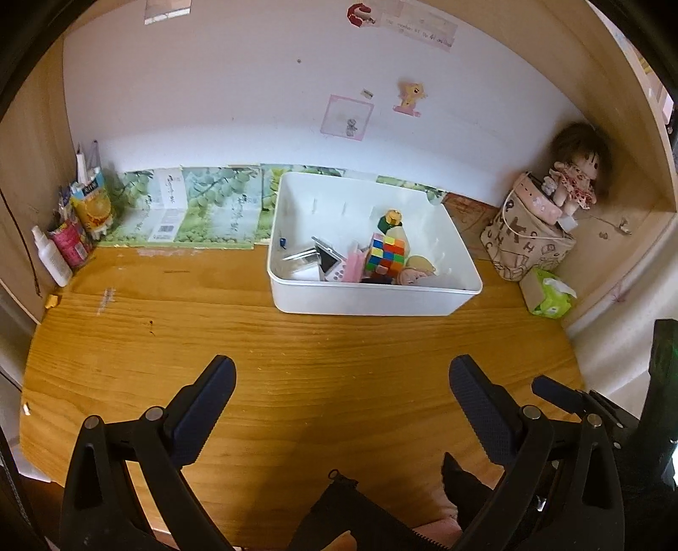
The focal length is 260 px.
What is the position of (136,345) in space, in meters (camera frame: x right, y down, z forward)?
(-0.289, 0.087, 0.279)

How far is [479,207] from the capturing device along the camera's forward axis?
53.2cm

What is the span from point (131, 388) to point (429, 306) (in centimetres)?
45.0

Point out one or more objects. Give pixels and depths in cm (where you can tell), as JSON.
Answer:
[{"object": "paper strip", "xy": [419, 25]}, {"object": "green leafy boxes", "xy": [169, 203], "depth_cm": 43.3}]

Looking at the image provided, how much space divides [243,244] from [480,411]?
0.43 m

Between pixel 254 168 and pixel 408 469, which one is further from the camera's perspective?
pixel 254 168

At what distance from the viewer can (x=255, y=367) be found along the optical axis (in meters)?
0.31

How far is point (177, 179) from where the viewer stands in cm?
39.6

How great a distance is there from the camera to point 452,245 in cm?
43.8

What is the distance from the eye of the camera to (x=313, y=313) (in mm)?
376

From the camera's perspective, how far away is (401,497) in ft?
0.78

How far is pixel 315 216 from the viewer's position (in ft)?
1.65

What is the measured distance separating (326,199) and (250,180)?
0.499ft

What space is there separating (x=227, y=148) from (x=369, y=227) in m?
0.31

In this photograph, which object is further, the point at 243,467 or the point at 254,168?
the point at 254,168

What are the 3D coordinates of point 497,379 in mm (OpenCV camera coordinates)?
(273, 165, 368)

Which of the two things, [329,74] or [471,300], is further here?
[471,300]

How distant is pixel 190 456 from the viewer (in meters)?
0.06
